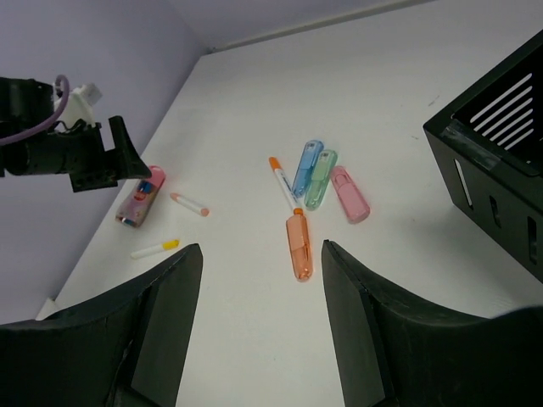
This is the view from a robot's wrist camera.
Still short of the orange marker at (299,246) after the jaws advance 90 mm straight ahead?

yes

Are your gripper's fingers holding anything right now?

No, they're empty.

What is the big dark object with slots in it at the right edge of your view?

It is a black plastic crate or box with slotted sides.

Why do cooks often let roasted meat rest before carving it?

So it keeps more of its juices.

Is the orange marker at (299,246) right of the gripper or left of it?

right

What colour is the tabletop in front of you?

White or pale grey.

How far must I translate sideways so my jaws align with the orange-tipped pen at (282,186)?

20 mm to the right

